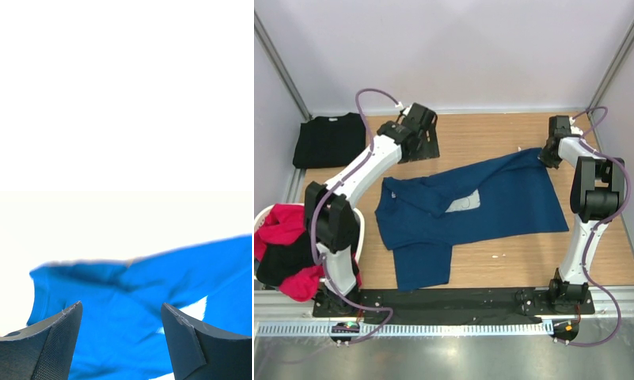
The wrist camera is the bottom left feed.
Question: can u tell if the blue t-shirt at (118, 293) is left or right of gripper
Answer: Confirmed: left.

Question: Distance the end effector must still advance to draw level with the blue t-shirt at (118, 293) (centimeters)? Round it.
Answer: Close to 10 centimetres.

